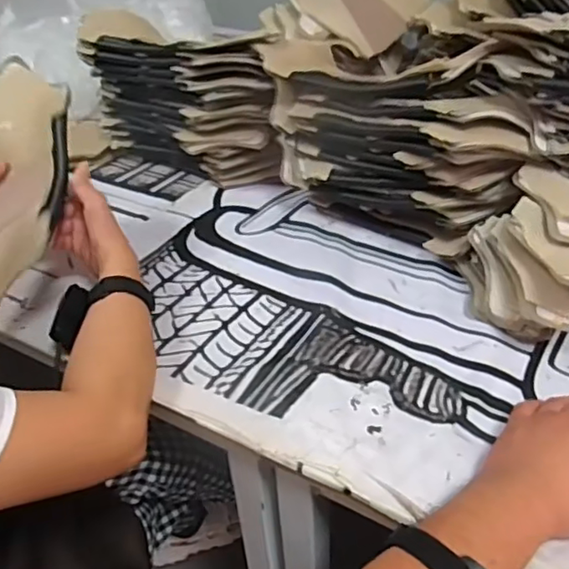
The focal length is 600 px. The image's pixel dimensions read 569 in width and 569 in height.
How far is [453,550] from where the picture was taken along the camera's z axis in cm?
37.5

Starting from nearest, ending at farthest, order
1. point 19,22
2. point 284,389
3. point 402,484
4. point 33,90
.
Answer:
point 402,484, point 284,389, point 33,90, point 19,22

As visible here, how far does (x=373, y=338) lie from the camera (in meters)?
0.636

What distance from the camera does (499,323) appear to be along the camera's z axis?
63.3 centimetres

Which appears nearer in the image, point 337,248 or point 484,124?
point 484,124

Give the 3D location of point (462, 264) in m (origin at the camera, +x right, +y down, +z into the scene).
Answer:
(0.217, -0.022, 0.727)

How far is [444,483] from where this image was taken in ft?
1.576

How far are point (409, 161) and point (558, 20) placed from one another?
204mm

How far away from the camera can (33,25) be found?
50.42 inches

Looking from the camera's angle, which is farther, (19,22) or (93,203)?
(19,22)

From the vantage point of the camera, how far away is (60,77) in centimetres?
122.2

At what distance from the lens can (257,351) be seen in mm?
624

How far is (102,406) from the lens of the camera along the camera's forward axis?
1.646 ft

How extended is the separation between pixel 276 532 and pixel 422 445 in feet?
0.709

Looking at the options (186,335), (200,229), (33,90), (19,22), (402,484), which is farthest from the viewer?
(19,22)

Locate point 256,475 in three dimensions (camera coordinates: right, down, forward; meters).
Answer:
(-0.028, 0.192, 0.579)

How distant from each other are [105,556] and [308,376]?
345 millimetres

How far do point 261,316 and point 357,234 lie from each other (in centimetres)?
23.3

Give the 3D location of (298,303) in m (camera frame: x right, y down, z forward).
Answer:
(0.016, 0.023, 0.696)

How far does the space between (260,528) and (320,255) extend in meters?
0.346

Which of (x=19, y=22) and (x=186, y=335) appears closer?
(x=186, y=335)

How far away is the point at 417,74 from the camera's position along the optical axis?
71.1cm

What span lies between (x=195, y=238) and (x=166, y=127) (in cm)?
20.7
